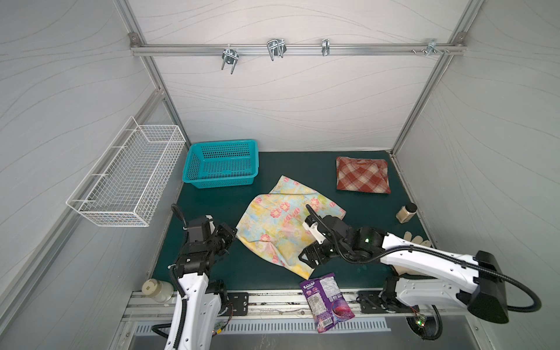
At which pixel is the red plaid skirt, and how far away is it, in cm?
(363, 174), 110.3 cm
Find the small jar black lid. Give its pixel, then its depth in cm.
(407, 212), 90.3 cm
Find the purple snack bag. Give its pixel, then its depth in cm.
(328, 305), 72.5 cm
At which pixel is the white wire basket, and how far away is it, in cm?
(128, 184), 70.1 cm
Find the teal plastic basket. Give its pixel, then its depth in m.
(233, 163), 1.188 m
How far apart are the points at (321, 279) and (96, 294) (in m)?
0.708
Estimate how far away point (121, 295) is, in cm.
72.3
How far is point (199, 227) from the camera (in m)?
0.599
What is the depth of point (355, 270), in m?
0.832
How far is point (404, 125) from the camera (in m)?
1.143
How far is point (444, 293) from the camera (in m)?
0.515
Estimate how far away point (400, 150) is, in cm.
124.8
